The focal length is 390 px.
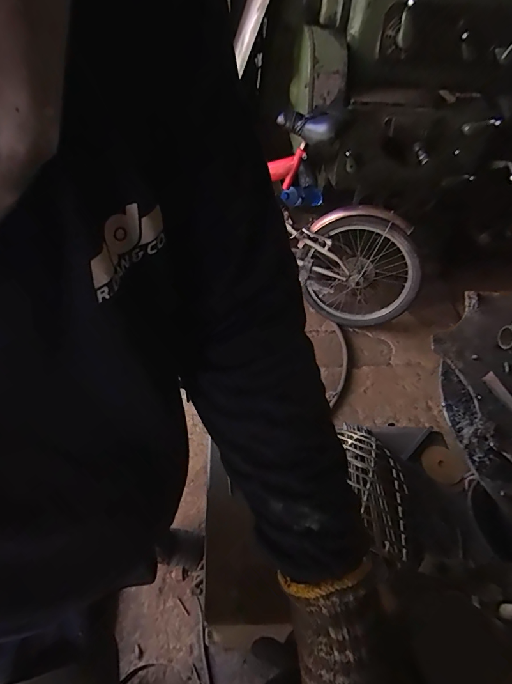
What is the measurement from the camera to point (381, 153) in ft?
4.62

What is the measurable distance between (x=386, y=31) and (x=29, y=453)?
1589 mm

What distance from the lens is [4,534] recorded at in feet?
0.69

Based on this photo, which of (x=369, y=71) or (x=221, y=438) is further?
(x=369, y=71)

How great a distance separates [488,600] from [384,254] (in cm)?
129.4

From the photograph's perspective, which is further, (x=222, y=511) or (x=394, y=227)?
(x=394, y=227)

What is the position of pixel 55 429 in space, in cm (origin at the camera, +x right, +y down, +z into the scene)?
(-11.1, 4.8, 21.9)

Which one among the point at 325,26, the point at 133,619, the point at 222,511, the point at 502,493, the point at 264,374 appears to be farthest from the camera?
the point at 325,26

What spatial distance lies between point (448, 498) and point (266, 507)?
0.61m

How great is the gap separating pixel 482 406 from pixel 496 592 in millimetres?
228

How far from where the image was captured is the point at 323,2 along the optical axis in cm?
125.9

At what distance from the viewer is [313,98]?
4.293ft

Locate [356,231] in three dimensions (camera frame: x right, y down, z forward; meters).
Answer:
(0.379, -0.417, 1.486)

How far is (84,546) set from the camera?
0.25m

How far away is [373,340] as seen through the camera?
1689mm

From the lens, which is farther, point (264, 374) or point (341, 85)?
point (341, 85)

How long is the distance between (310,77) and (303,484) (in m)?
1.44

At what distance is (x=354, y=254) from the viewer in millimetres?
1537

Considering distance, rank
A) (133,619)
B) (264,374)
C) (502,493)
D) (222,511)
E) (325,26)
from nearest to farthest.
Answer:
(264,374) → (502,493) → (222,511) → (133,619) → (325,26)

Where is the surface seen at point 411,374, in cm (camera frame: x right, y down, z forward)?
(63.2, 13.1, 160.5)

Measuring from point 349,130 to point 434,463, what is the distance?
1128 millimetres

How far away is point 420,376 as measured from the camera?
62.38 inches

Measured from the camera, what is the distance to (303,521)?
259 millimetres
